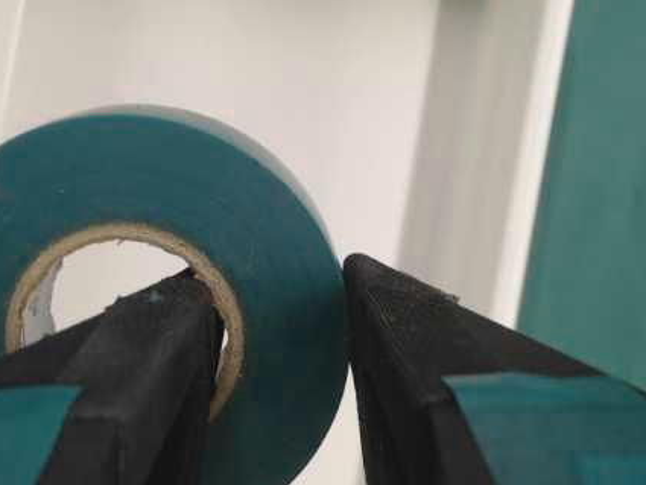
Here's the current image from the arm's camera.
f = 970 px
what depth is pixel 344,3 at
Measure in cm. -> 37.1
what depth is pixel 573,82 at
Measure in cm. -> 37.0
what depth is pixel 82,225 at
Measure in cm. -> 14.0
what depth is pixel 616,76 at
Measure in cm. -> 37.0
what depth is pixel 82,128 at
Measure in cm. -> 13.7
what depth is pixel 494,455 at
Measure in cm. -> 9.0
